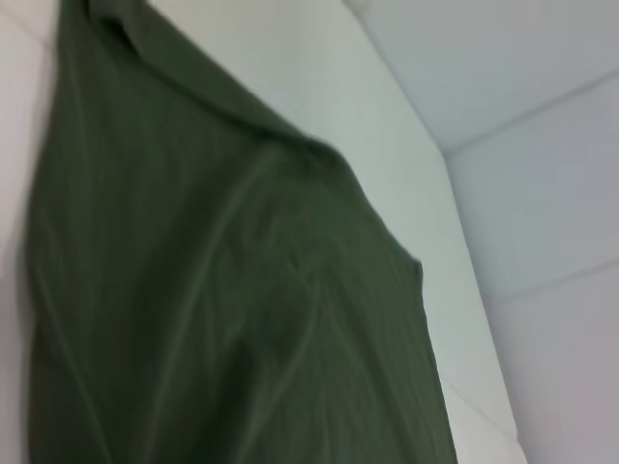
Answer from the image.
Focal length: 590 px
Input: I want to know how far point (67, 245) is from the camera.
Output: That's 25.7 centimeters.
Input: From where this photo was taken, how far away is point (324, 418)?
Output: About 38.6 centimeters from the camera.
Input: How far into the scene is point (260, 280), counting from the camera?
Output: Somewhere near 37.6 centimeters.
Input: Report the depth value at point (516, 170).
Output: About 106.5 centimeters.
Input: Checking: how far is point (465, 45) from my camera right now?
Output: The depth is 96.9 centimeters.
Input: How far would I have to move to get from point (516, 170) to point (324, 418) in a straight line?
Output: About 80.9 centimeters.
